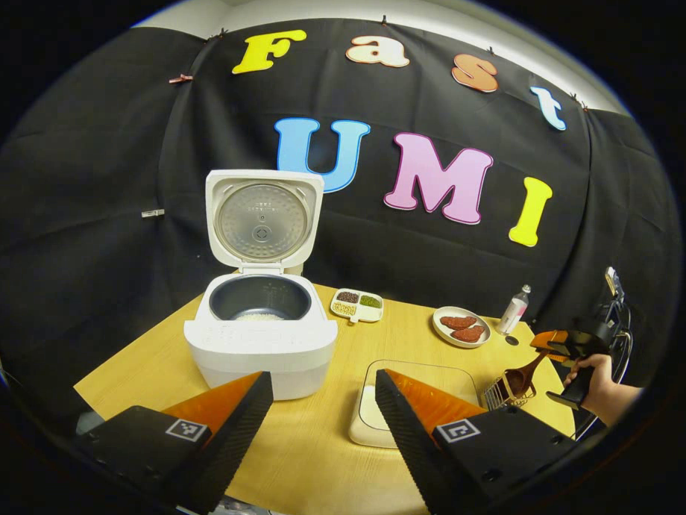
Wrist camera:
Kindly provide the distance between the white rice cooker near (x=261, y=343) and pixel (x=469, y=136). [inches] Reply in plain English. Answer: That's roughly 35.3 in.
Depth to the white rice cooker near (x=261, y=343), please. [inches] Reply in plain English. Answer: 11.2 in.
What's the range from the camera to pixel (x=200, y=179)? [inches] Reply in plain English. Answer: It's about 31.4 in away.
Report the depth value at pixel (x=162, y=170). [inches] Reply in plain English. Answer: Maybe 28.2 in.
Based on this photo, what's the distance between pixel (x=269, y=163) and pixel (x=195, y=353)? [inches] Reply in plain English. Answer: Around 29.7 in, point to point.
